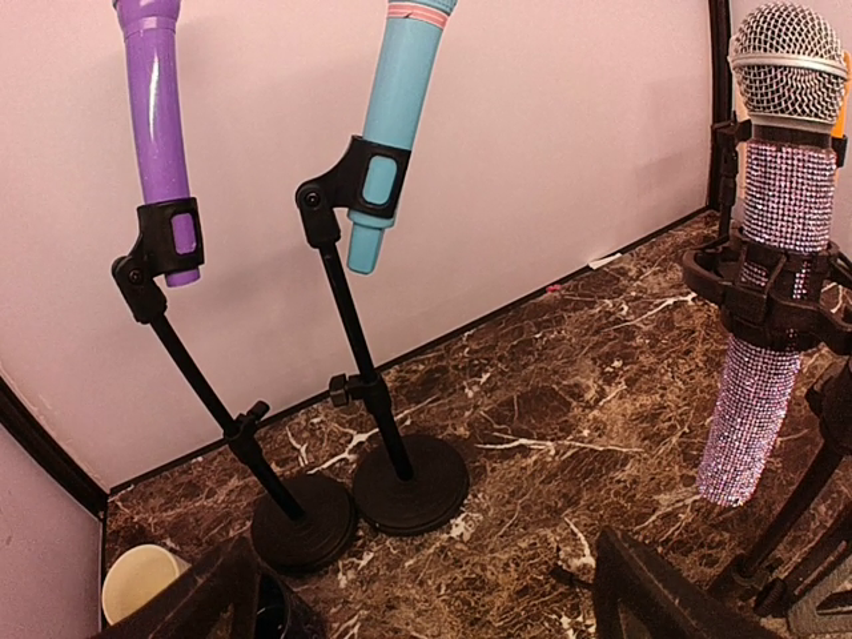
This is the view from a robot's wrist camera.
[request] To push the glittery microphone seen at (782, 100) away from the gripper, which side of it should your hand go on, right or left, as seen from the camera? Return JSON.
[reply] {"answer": "left"}
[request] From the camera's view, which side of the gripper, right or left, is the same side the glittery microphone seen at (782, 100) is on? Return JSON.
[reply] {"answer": "right"}
